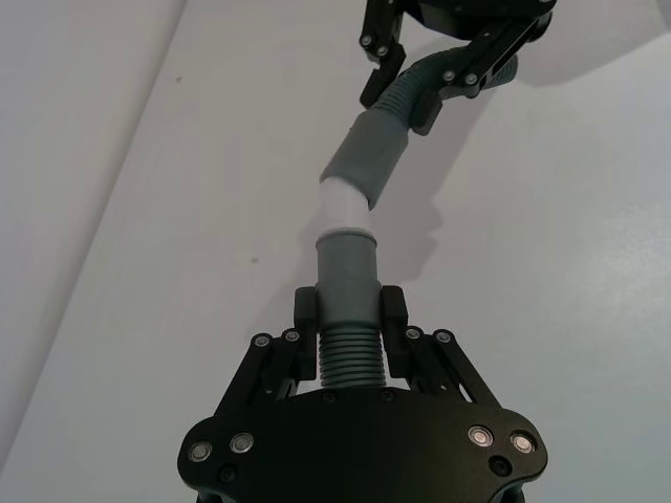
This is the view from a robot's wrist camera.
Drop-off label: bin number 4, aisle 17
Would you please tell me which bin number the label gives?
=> The label gives bin number 4.
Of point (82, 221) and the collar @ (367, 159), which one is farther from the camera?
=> Point (82, 221)
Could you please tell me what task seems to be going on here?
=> Joining or separating hoses
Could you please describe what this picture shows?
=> Two black grippers hold grey ribbed hoses with smooth cuffs that meet at a white cylindrical piece, above a plain pale surface.
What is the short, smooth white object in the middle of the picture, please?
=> It looks like a cylindrical connector piece.
